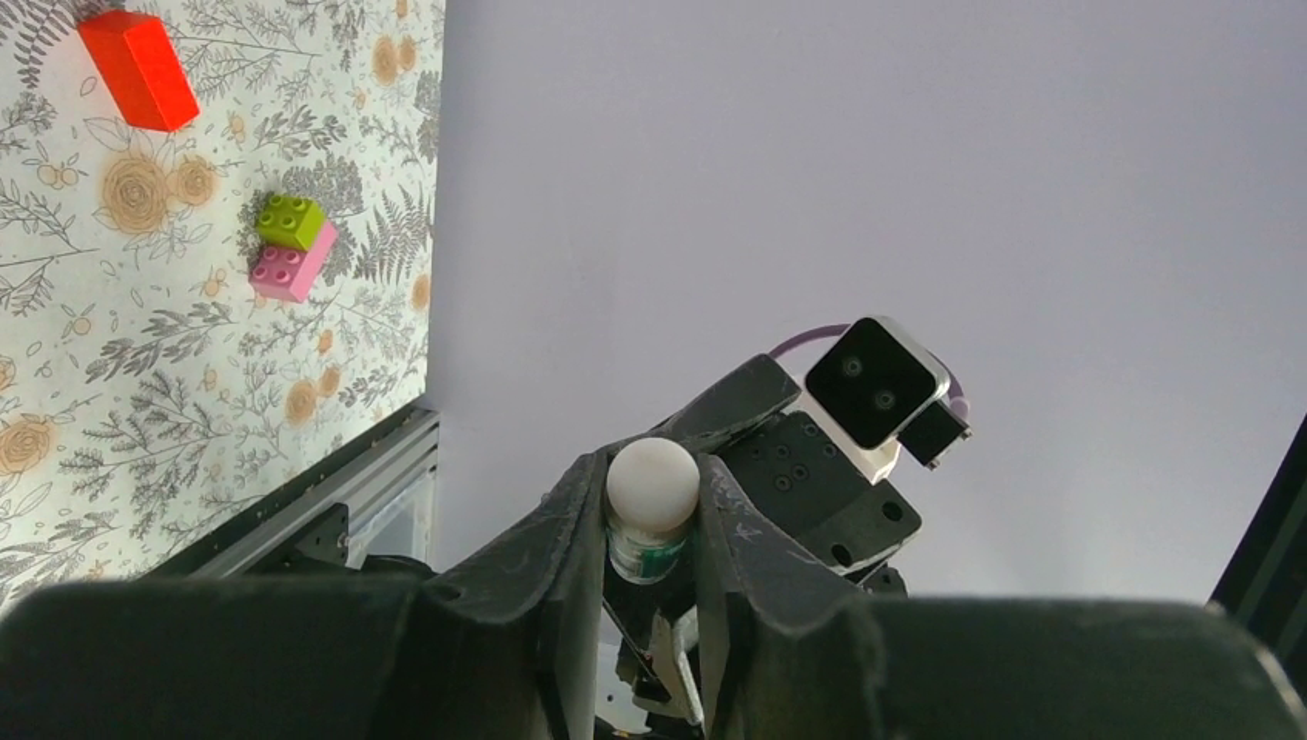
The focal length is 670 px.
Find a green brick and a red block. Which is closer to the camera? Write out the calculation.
Green brick: pixel (292, 216), depth ≈ 45.8 cm
Red block: pixel (124, 37), depth ≈ 31.5 cm
Depths: 31.5 < 45.8
Closer to the camera: red block
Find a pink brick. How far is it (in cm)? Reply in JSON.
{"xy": [287, 269], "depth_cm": 46.2}
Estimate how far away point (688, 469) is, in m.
0.124
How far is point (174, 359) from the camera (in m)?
0.408
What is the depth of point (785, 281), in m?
0.730
